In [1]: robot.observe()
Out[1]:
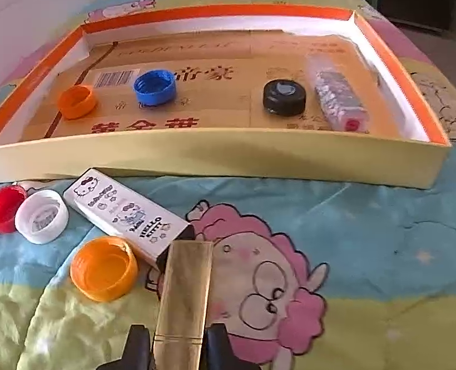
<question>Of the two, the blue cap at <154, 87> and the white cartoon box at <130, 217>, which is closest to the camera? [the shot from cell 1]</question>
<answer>the white cartoon box</answer>
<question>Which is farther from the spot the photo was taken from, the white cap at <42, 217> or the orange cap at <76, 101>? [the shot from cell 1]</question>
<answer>the orange cap</answer>
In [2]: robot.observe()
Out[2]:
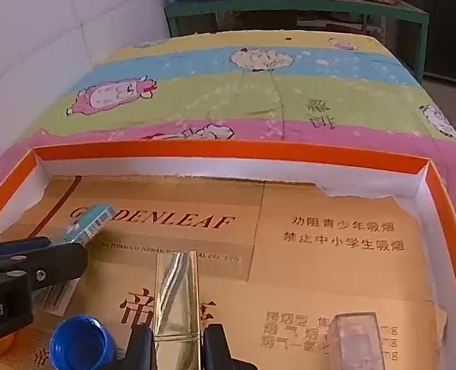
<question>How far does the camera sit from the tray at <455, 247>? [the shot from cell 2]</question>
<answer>14.8 cm</answer>
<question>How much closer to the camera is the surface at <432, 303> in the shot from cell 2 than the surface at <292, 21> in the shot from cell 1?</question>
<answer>17.7 cm</answer>
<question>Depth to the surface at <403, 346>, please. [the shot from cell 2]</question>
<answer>13.3 cm</answer>
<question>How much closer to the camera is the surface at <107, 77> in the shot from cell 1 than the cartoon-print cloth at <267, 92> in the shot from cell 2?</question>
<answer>8.6 cm</answer>
